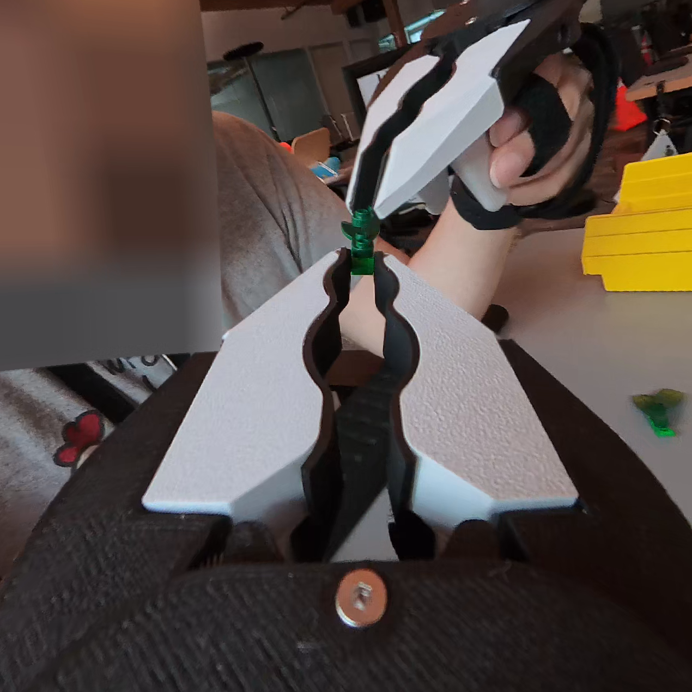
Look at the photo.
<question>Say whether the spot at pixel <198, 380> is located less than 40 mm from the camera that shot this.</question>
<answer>no</answer>
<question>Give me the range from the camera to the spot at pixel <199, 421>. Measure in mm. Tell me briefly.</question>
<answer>The camera is 81 mm from the spot at pixel <199, 421>.</answer>
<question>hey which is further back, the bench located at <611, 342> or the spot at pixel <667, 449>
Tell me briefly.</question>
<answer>That would be the bench located at <611, 342>.</answer>
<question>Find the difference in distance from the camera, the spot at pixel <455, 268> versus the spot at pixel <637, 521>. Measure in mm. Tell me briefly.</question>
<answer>337 mm, approximately.</answer>
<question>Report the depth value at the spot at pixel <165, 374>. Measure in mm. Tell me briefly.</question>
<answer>Its depth is about 350 mm.</answer>
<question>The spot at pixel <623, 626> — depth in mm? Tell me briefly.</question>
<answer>The depth is 51 mm.</answer>
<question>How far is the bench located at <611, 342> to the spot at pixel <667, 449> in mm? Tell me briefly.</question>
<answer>Somewhere around 147 mm.</answer>
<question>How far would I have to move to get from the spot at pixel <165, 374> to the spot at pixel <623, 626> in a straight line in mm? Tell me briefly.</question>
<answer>Just about 343 mm.</answer>
